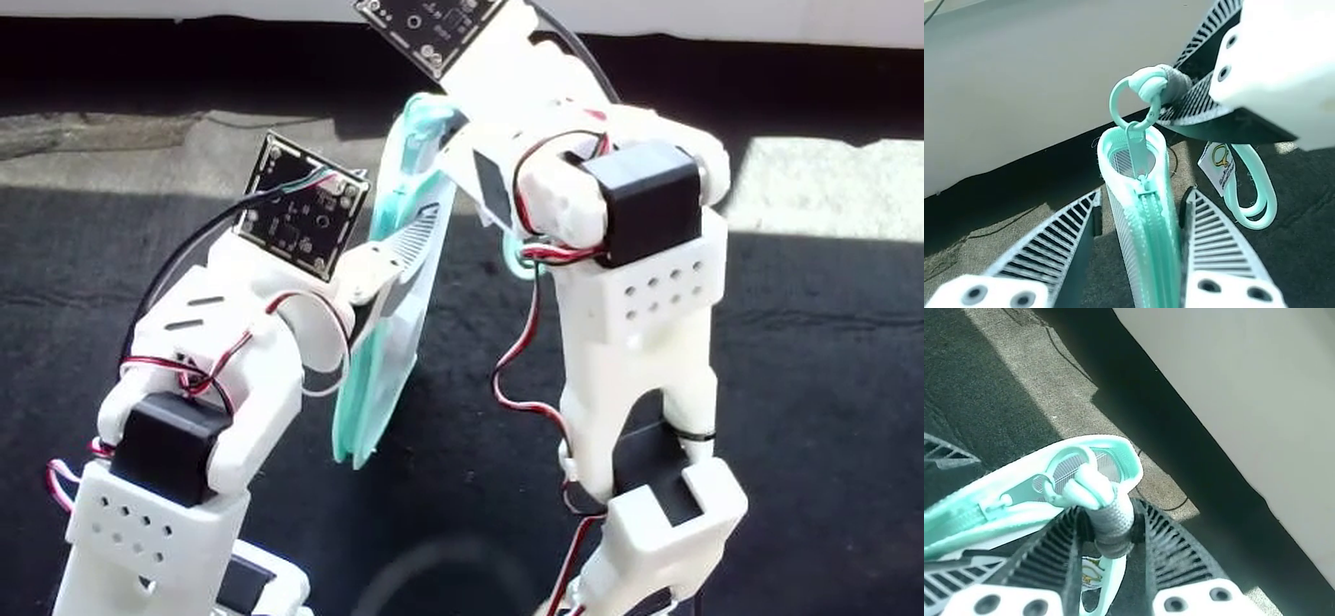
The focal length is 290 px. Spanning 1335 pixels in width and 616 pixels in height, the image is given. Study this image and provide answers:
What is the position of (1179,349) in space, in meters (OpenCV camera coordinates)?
(0.056, -0.155, 0.399)

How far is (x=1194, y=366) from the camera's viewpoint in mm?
399

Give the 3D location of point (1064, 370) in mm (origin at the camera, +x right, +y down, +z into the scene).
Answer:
(-107, -132, 419)

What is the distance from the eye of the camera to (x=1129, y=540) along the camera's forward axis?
12.1 centimetres

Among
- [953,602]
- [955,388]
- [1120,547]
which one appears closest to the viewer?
[953,602]

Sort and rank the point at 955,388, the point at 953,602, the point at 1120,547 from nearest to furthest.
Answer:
the point at 953,602
the point at 1120,547
the point at 955,388

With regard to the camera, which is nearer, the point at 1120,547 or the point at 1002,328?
the point at 1120,547

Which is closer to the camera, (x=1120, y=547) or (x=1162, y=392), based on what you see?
(x=1120, y=547)

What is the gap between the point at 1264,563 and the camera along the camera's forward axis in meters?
0.448

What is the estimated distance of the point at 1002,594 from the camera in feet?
0.233

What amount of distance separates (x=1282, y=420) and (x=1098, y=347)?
0.948ft

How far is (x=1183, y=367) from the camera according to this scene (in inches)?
16.21

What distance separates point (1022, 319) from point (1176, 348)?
0.745 feet

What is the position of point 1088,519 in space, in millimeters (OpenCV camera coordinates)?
(-20, 23, 116)

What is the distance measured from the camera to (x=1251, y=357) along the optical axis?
0.342 meters

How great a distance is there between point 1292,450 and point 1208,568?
13.80 inches

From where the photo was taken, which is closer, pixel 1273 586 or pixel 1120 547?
pixel 1120 547

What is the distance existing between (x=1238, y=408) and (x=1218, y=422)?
4.3cm

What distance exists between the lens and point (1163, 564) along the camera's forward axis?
90mm

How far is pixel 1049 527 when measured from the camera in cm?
10.3

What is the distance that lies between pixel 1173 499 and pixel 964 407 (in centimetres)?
29.4

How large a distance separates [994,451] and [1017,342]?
0.166 metres

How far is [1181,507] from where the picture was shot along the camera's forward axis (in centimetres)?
42.2
